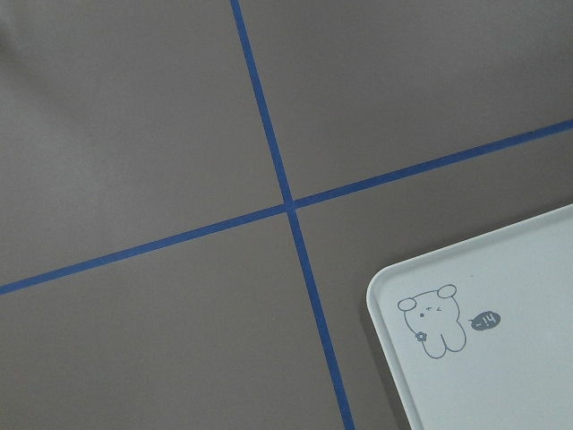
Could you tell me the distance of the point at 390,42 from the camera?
0.478 m

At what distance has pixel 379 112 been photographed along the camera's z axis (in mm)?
464

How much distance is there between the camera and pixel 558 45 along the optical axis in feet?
1.475

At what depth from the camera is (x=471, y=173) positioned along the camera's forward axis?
43.7cm

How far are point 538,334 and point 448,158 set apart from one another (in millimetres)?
194

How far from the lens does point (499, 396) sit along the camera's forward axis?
39.2 cm

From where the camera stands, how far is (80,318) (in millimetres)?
467

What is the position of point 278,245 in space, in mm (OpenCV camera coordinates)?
(-9, 31, 451)

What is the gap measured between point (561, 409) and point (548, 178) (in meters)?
0.222

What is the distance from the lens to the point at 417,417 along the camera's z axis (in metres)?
0.397

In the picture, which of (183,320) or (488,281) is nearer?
(488,281)

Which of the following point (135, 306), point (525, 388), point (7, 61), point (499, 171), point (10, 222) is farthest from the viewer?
point (7, 61)

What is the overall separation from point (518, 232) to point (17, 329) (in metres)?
0.557

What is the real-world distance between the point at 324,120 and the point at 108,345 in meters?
0.346

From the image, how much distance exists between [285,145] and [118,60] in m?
0.247

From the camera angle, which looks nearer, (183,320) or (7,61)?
(183,320)

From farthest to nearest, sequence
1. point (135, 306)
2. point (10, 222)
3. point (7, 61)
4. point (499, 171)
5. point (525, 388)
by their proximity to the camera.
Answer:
point (7, 61), point (10, 222), point (135, 306), point (499, 171), point (525, 388)

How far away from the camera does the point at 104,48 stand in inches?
20.94

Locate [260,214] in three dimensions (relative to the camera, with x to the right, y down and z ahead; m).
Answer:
(-0.030, -0.003, 0.461)

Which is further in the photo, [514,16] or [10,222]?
[10,222]

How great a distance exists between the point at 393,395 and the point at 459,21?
0.412 meters

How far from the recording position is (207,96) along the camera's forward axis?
19.60 inches

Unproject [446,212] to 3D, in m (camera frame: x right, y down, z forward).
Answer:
(0.166, -0.005, 0.433)
